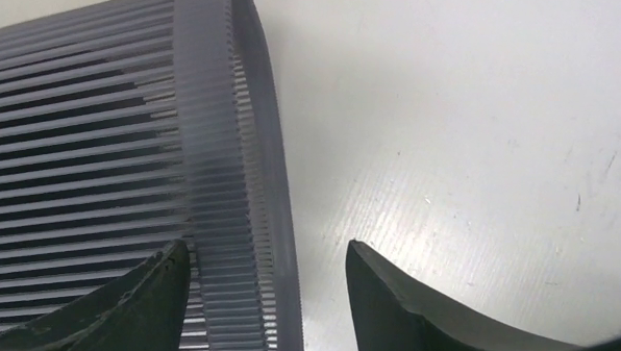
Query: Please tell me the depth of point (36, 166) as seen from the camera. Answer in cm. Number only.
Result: 15.0
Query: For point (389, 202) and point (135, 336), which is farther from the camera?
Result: point (389, 202)
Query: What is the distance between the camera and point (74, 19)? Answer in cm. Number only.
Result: 16.0
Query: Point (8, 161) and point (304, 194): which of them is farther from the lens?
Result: point (304, 194)
